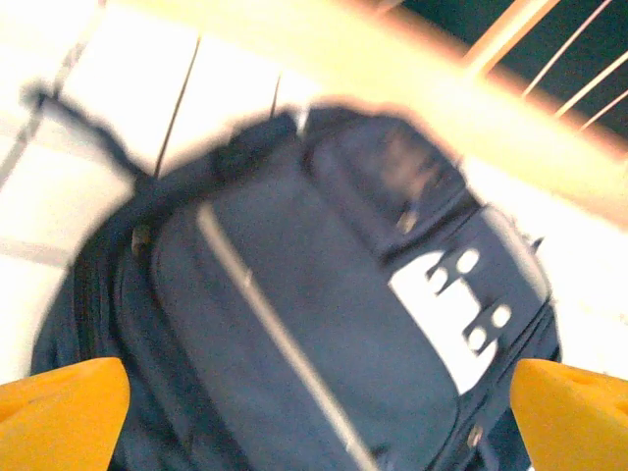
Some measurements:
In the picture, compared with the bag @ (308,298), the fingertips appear lower.
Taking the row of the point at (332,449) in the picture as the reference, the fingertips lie above it.
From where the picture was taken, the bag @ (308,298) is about 280 millimeters away.
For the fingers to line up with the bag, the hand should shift 5 millimeters left.
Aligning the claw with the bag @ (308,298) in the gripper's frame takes 5 millimeters left and 91 millimeters down.
